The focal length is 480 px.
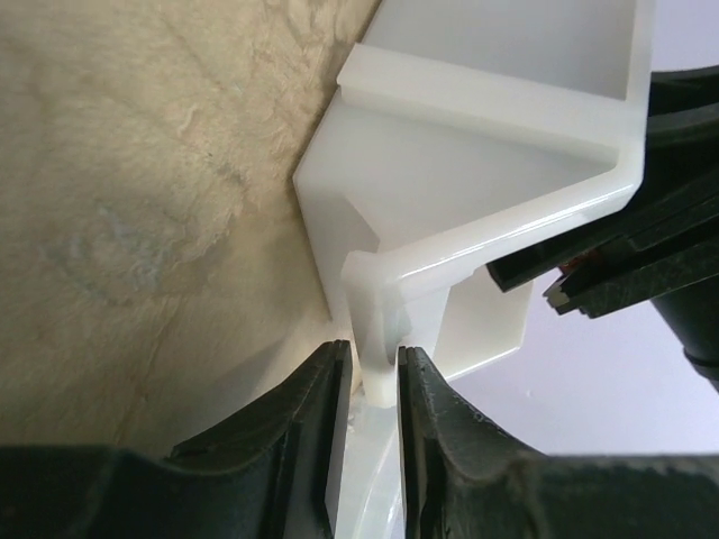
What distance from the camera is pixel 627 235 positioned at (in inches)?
5.00

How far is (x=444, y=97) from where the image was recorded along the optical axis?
4.86 inches

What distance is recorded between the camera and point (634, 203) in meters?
0.123

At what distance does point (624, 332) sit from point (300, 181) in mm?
553

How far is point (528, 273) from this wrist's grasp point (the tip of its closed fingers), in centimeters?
5.8

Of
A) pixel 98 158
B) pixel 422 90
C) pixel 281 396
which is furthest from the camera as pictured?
pixel 422 90

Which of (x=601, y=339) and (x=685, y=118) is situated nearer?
(x=685, y=118)

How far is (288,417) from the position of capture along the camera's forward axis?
0.087 metres

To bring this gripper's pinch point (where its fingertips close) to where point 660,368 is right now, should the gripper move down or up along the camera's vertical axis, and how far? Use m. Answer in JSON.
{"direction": "down", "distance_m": 0.094}

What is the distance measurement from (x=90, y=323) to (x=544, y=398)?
0.613m

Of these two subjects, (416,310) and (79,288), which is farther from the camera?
(416,310)

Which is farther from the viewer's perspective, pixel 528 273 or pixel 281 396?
pixel 528 273

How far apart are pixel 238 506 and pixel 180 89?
0.060m

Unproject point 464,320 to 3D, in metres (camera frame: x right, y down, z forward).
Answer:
(0.047, 0.023, 0.213)

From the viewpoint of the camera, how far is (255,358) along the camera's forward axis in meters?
0.133

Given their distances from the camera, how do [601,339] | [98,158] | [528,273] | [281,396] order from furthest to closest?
[601,339], [528,273], [281,396], [98,158]

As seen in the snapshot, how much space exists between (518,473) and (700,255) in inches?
4.85

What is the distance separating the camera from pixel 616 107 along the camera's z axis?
0.114 m

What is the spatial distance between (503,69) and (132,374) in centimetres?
11.7

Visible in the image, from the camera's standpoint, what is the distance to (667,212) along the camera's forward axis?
0.117 m

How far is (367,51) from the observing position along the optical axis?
0.439ft

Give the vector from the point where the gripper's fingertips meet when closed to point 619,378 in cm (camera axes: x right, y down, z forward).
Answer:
(31.5, 10.9, 41.6)

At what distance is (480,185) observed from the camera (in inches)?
4.60

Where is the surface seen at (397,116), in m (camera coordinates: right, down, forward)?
(0.010, -0.041, 0.130)

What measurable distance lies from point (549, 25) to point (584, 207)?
0.217ft

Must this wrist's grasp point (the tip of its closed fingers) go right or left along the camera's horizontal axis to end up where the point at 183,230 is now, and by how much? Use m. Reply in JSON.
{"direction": "left", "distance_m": 0.035}

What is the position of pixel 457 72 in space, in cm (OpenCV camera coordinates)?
(2.6, -5.2, 12.7)
